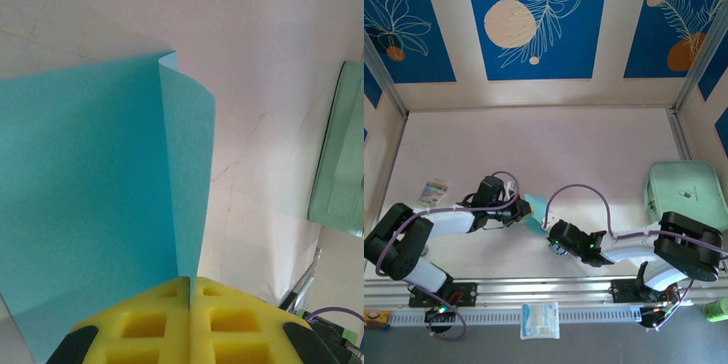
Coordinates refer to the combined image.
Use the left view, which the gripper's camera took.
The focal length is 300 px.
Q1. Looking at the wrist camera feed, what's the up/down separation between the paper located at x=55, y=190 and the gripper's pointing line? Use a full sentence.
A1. From the hand camera's perspective, the paper located at x=55, y=190 is offset from the gripper centerline by 2.5 cm up.

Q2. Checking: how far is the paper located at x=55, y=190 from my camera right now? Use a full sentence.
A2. The camera is separated from the paper located at x=55, y=190 by 10.2 cm.

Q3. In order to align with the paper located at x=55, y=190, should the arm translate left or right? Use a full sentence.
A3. In this image, the paper located at x=55, y=190 sits on the gripper's left.

